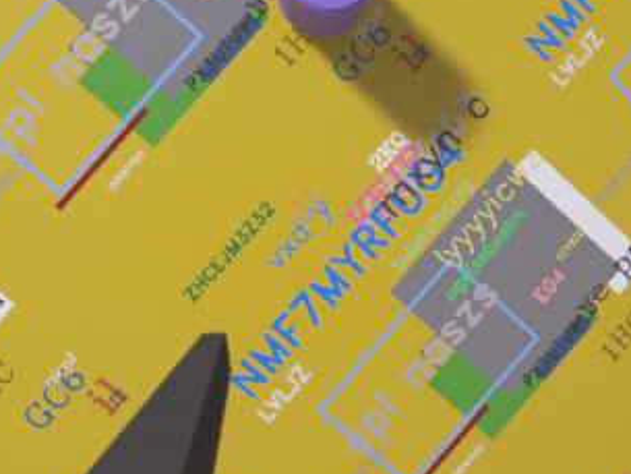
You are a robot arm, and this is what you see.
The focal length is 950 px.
Prompt: Report the point-to-point distance between pixel 267,448 and pixel 371,170.
[A] 23.5 cm
[B] 50.2 cm
[C] 11.0 cm
Response: C

Prompt: Pixel 371,170 is how far from the camera?
[A] 22.4 cm
[B] 35.1 cm
Response: B

Prompt: Measure the straight-line distance from pixel 255,419 to pixel 381,104.
[A] 8.0 cm
[B] 12.5 cm
[C] 19.6 cm
Response: B

Prompt: Could you estimate how far pixel 137,69 is from the camera?
[A] 20.2 cm
[B] 34.5 cm
Response: B

Prompt: Next, the distance between pixel 137,69 and pixel 435,7.
[A] 11.0 cm
[B] 7.0 cm
Response: A

Prompt: What distance is pixel 435,7 from the camera at?
[A] 13.3 cm
[B] 56.6 cm
[C] 34.9 cm
[D] 21.5 cm
Response: C

